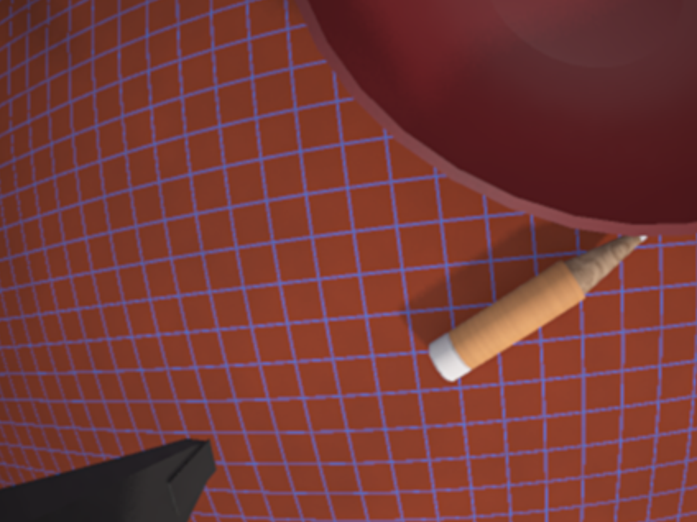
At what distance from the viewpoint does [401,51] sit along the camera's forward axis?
14.4 centimetres

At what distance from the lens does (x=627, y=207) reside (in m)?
0.118

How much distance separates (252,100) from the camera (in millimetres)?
187

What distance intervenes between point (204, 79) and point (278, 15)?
3.9 cm

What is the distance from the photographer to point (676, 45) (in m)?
0.140

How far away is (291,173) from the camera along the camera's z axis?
0.616 ft

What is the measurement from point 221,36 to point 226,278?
0.324 ft

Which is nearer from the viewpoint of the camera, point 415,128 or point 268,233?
point 415,128

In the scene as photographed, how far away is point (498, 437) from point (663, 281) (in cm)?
9.1

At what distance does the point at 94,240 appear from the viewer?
216 millimetres

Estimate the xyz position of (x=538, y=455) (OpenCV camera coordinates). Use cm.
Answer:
(7.7, 8.1, 18.3)

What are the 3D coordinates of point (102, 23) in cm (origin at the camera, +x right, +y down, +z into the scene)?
(-11.9, -11.1, 19.8)

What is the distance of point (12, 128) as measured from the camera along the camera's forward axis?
221 mm

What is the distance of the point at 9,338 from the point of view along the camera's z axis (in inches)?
9.68

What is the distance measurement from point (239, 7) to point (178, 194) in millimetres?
80

